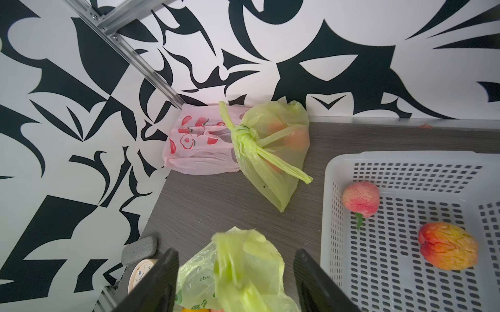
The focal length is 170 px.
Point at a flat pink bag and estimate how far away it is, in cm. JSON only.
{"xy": [199, 143], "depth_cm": 65.4}
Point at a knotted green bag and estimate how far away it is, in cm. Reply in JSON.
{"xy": [270, 151], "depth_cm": 39.0}
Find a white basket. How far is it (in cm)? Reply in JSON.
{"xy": [327, 216], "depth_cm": 31.4}
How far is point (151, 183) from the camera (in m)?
0.74
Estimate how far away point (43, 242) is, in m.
0.49
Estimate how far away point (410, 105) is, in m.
0.40
